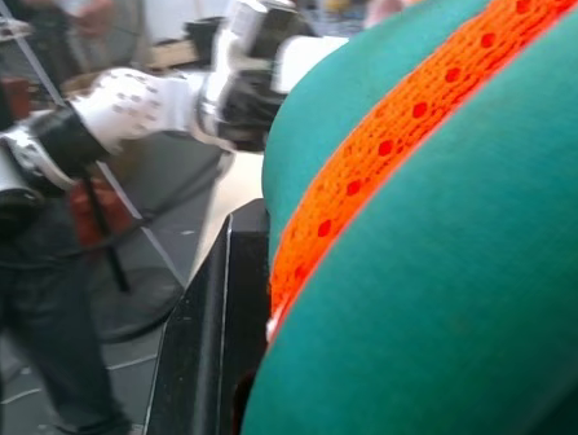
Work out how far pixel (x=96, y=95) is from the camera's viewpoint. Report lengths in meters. Approximately 0.398 m
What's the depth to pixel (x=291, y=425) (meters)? Approximately 0.058 m
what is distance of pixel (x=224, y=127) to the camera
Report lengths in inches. Approximately 15.4 in
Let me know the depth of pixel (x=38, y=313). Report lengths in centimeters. Approximately 77.6 cm
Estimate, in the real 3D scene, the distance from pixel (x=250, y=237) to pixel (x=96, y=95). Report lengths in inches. Approximately 14.6 in
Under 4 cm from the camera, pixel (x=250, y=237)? No
